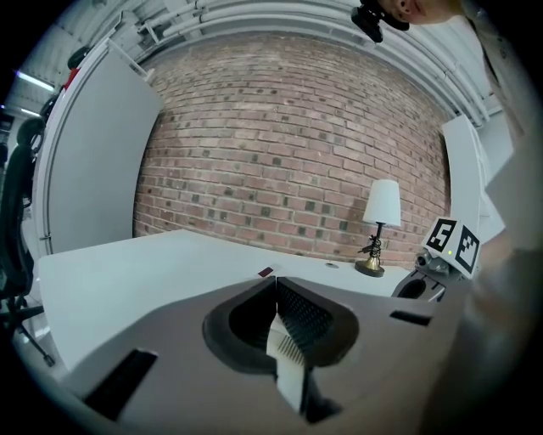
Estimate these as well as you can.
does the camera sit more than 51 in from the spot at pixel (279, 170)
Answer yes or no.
No
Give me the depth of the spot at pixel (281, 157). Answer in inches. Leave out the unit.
21.8
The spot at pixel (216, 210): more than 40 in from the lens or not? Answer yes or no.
No
